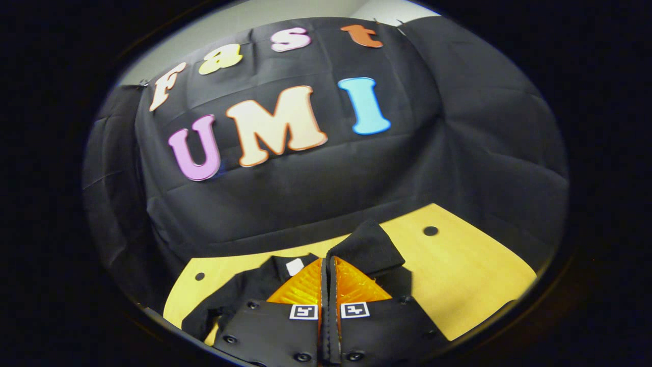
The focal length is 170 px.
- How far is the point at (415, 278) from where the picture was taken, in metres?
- ~0.310 metres
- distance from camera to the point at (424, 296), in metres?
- ~0.250 metres
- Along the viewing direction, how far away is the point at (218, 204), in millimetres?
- ~625 millimetres
